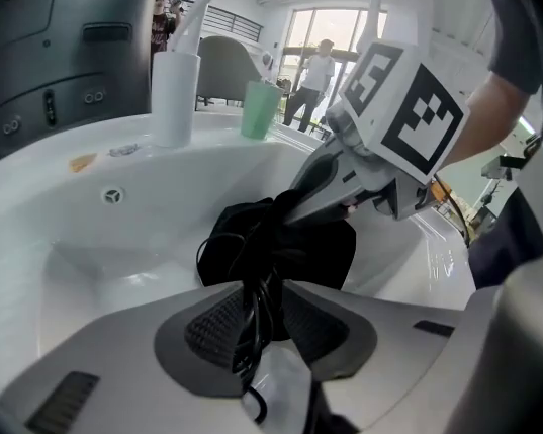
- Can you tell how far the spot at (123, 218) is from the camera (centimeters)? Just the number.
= 13.8
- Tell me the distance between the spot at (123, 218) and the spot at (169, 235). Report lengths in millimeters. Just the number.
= 72
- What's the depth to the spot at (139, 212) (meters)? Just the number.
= 0.151
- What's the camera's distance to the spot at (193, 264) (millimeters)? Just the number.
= 215
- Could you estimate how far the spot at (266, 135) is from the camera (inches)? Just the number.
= 10.4
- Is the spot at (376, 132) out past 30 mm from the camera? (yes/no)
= yes
